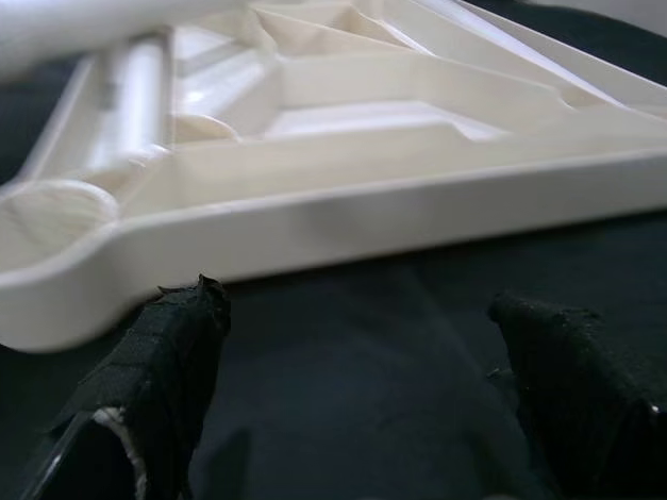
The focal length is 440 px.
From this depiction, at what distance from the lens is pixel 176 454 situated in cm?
7.3

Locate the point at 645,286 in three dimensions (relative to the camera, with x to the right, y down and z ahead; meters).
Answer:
(0.130, 0.015, 0.181)

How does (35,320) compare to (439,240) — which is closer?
(35,320)

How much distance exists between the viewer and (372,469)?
0.408 ft

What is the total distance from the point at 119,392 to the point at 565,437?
7.2 centimetres

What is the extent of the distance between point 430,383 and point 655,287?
112 mm

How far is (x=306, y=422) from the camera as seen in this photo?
13.4 cm

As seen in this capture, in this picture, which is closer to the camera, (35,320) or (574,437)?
(574,437)

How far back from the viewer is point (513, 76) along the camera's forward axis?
0.897ft

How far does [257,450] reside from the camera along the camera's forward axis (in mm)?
126

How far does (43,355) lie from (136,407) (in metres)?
0.109

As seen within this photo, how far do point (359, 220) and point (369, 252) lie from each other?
0.67 inches

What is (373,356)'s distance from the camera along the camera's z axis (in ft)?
0.502

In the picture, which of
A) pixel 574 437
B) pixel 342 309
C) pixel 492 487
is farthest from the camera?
pixel 342 309

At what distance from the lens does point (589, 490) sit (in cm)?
6.7

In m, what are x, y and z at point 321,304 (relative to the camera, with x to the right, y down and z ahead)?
(-0.004, 0.021, 0.169)

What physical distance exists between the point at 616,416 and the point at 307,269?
0.424 feet

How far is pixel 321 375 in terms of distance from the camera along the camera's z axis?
0.146m

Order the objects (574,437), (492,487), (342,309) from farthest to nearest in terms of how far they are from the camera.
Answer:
1. (342,309)
2. (492,487)
3. (574,437)

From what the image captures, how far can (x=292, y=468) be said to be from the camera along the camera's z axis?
123 mm

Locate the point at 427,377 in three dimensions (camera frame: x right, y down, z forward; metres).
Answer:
(0.032, 0.043, 0.148)

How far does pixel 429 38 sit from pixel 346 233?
25.0 centimetres

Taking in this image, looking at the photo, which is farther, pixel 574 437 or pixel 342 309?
pixel 342 309
